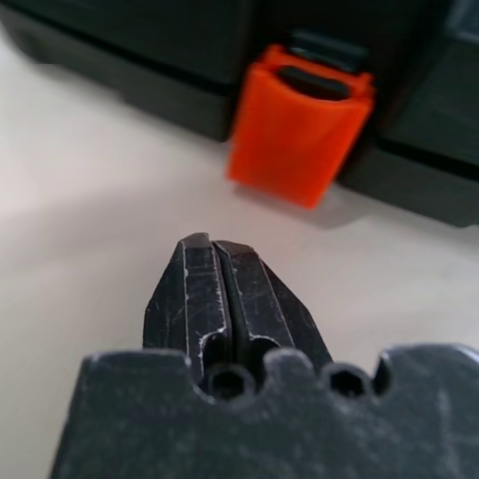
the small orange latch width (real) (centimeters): 3
